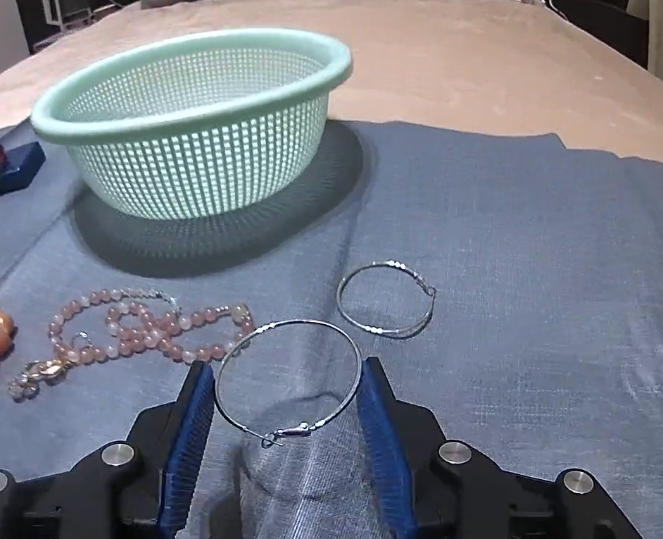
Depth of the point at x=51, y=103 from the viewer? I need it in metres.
0.222 m
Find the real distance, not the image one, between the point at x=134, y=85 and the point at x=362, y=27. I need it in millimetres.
451 mm
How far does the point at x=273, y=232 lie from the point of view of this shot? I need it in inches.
9.3 in
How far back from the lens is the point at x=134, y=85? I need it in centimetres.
30.3 cm
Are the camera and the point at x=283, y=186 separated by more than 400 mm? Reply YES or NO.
NO
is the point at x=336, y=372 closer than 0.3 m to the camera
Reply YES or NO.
YES
